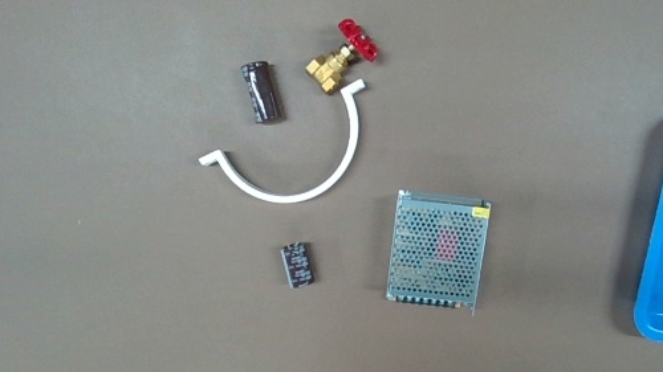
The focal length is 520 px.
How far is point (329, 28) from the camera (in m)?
0.556
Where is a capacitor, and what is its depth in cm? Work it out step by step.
Location: (261, 90)
Endpoints: (254, 62), (271, 122)
Size in the image = sqrt((271 - 254)**2 + (122 - 62)**2) = 62 px
Physical size ~ 6.4 cm
Distance from the camera = focal length * physical size / size in the image = 520 * 6.4 / 62 = 53.7 cm
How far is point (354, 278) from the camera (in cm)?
61.1
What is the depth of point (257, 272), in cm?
60.8
